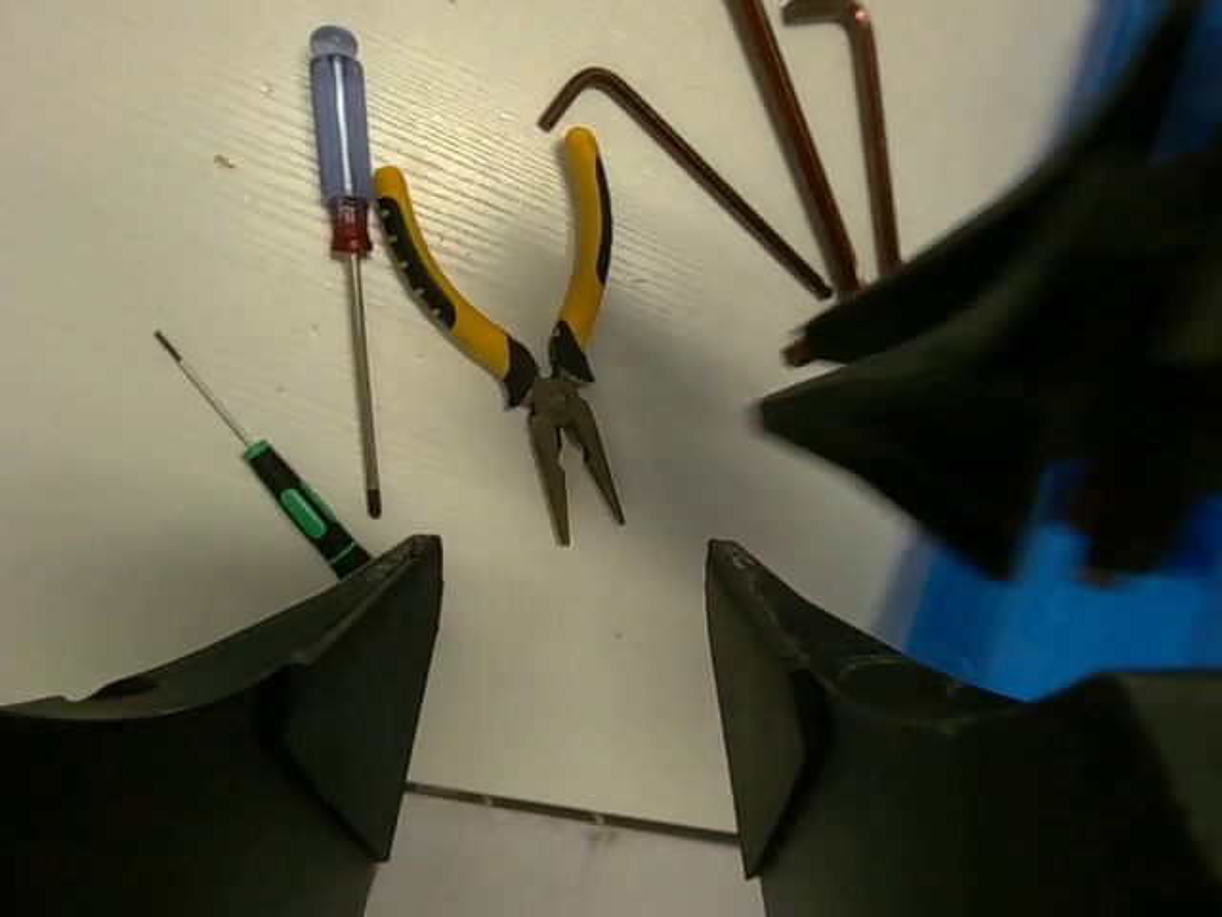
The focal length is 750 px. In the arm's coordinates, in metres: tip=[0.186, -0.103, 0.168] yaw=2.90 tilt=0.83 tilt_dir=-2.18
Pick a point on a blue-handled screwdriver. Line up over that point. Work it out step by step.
Blue-handled screwdriver: pixel (337, 77)
Spot straight below the gripper: (438, 463)
Gap right in the picture ~ -0.034 m
Gap up in the picture ~ 0.137 m
Picture right, in the arm's axes = (cos(yaw), sin(yaw)) = (cos(2.90), sin(2.90)) = (-0.971, 0.239)
Picture up, in the arm's axes = (-sin(yaw), cos(yaw)) = (-0.239, -0.971)
Move = gap right * picture right + gap up * picture up = -0.034 * (-0.971, 0.239) + 0.137 * (-0.239, -0.971) = (0.000, -0.141) m
Goal = tip + move = (0.186, -0.103) + (0.000, -0.141) = (0.186, -0.244) m
Distance to move = sqrt(0.000**2 + (-0.141)**2) = 0.141 m
Lined up to begin with (within 0.02 m)? 0.141 >= 0.02, so no
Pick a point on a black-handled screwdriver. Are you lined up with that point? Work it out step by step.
Black-handled screwdriver: pixel (298, 501)
Spot straight below the gripper: (438, 463)
Gap right in the picture ~ -0.052 m
Gap up in the picture ~ -0.011 m
Picture right, in the arm's axes = (cos(yaw), sin(yaw)) = (cos(2.90), sin(2.90)) = (-0.971, 0.239)
Picture up, in the arm's axes = (-sin(yaw), cos(yaw)) = (-0.239, -0.971)
Move = gap right * picture right + gap up * picture up = -0.052 * (-0.971, 0.239) + (-0.011) * (-0.239, -0.971) = (0.053, -0.002) m
Goal = tip + move = (0.186, -0.103) + (0.053, -0.002) = (0.239, -0.105) m
Distance to move = sqrt(0.053**2 + (-0.002)**2) = 0.053 m
Lined up (within 0.02 m)? 0.053 >= 0.02, so no
